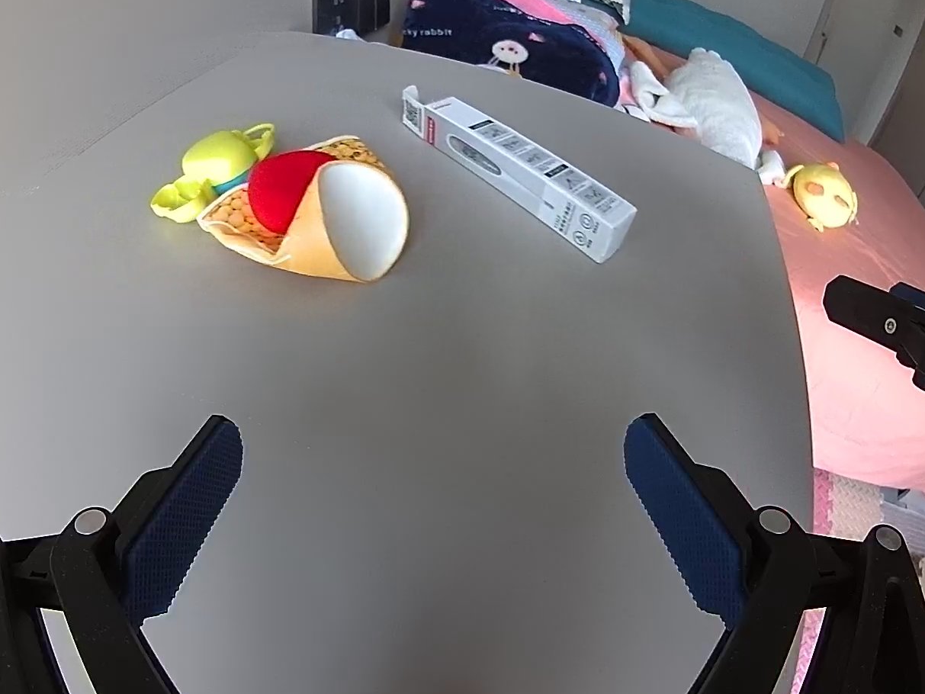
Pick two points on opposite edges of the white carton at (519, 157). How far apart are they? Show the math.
Physical span ≈ 3.5 cm
Edges: (497, 190), (532, 140)
Apparent span = √((532 - 497)² + (190 - 140)²) = 61 px
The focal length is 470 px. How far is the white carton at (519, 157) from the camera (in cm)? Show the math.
Distance = focal length × physical span / apparent span = 470 × 3.5 / 61 = 27.0 cm
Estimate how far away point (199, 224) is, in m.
0.21
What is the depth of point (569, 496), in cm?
15.6
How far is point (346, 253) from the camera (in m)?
0.20
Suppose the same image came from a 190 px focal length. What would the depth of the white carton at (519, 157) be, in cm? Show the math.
Distance = focal length × physical span / apparent span = 190 × 3.5 / 61 = 10.9 cm
